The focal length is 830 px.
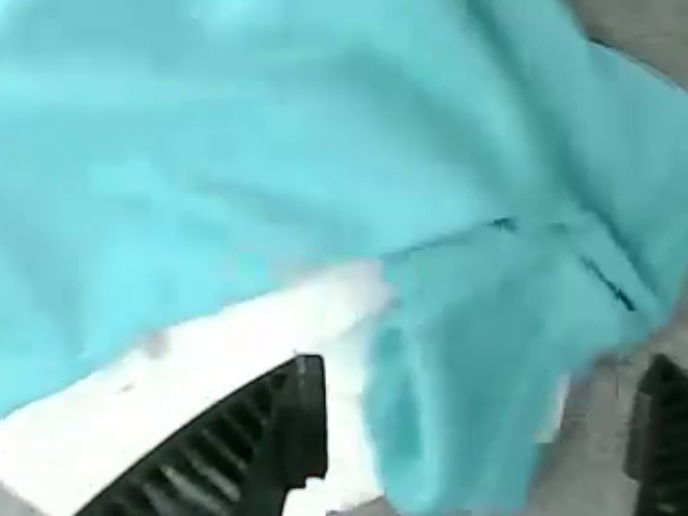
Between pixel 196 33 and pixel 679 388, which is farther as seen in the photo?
pixel 196 33

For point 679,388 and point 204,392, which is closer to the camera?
point 679,388

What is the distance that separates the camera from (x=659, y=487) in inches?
3.80

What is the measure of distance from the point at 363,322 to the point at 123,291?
0.242 ft

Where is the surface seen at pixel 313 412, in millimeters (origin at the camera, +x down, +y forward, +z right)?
(22, 121, -4)

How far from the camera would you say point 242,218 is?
0.807 ft

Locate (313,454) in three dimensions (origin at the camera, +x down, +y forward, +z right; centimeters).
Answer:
(2.9, 12.3, -0.4)

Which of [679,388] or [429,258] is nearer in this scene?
[679,388]

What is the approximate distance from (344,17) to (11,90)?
100mm

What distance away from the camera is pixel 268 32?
0.23 meters

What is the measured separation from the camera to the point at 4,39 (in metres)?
0.24

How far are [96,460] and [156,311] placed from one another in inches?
2.20

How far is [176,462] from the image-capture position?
104 mm

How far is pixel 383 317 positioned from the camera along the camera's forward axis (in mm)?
249

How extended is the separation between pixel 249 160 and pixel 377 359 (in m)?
0.07

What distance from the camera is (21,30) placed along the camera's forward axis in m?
0.24

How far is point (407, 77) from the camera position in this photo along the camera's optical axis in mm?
230
